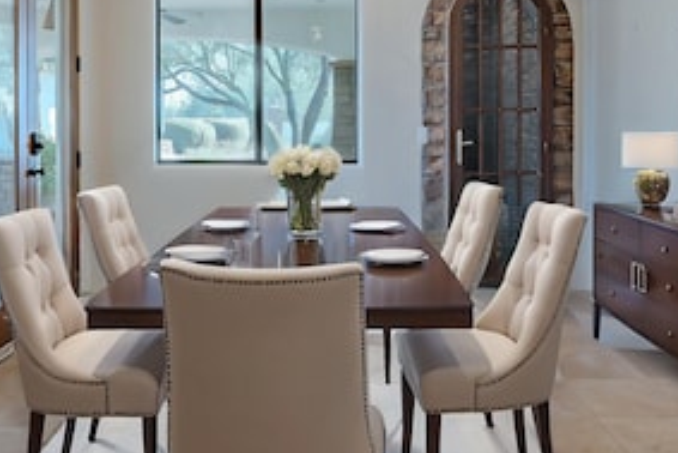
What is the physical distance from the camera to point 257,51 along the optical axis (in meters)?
5.90

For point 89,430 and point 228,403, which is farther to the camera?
point 89,430

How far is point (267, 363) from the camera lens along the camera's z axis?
5.68 ft

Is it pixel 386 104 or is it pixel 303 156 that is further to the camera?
pixel 386 104

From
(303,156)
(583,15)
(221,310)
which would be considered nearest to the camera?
(221,310)

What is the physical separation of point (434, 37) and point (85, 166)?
8.75 feet

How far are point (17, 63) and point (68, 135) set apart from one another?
3.16 feet

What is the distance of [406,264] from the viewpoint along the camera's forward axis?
2.56 meters

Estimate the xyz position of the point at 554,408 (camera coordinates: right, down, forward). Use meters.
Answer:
(0.94, 0.78, 3.55)

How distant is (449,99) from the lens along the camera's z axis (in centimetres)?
573

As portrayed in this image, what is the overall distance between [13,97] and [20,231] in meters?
2.09

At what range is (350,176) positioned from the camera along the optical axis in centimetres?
585

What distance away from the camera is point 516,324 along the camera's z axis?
8.92 ft

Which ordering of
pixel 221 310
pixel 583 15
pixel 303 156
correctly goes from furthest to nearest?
pixel 583 15 > pixel 303 156 > pixel 221 310

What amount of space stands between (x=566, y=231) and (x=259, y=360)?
116cm

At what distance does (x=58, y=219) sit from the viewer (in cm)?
524

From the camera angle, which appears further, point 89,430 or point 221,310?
point 89,430

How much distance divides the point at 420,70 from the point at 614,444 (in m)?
3.26

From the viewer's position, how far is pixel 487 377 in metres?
2.43

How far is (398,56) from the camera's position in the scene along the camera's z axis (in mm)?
5703

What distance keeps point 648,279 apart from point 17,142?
11.2 ft

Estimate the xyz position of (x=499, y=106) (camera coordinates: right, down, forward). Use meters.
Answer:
(1.19, -0.90, 5.78)

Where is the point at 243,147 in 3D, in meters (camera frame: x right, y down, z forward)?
(-0.73, -0.62, 5.96)
